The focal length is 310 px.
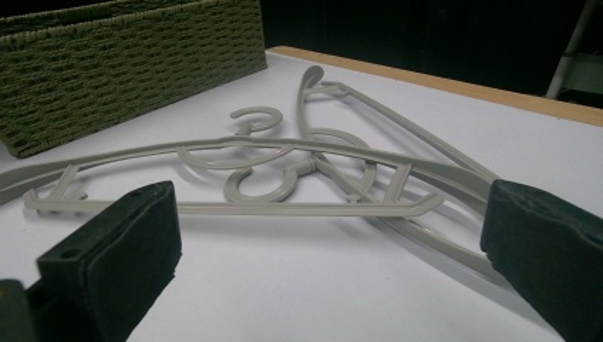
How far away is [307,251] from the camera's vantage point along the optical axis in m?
0.210

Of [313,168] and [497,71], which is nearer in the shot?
[313,168]

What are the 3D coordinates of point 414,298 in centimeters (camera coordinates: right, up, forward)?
(6.5, -7.3, 17.6)

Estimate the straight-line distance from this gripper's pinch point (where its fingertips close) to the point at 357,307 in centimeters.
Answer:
9.7

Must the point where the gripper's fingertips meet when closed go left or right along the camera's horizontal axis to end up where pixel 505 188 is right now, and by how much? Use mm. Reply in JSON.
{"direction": "right", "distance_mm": 45}

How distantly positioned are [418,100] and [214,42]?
30.7 centimetres

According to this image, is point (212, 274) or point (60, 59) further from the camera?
point (60, 59)

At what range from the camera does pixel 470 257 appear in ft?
0.587

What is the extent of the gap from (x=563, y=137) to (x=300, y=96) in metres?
0.282

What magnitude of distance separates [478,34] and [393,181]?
1643 millimetres

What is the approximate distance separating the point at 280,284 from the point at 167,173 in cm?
17.6

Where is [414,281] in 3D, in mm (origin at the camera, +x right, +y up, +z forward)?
(68, -66, 184)

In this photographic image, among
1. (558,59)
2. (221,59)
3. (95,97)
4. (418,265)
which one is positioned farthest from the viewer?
(558,59)

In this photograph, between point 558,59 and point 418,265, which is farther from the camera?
point 558,59

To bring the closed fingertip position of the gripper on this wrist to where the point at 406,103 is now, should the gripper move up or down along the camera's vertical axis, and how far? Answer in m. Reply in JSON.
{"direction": "up", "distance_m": 0.091}

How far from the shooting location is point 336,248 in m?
0.210

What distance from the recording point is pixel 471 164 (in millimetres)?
240

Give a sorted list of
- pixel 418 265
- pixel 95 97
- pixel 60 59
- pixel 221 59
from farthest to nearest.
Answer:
pixel 221 59 > pixel 95 97 > pixel 60 59 > pixel 418 265

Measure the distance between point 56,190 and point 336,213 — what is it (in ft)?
0.823

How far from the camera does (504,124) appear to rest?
0.327 metres

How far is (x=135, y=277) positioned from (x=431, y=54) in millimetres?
1771

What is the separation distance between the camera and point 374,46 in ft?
5.119

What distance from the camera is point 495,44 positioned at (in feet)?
4.975

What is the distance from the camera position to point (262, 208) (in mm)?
220

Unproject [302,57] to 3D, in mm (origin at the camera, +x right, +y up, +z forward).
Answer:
(3, 234, 638)

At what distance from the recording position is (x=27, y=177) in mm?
288

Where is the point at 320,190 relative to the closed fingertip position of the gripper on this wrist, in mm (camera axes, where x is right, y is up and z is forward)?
(8, -10, 150)
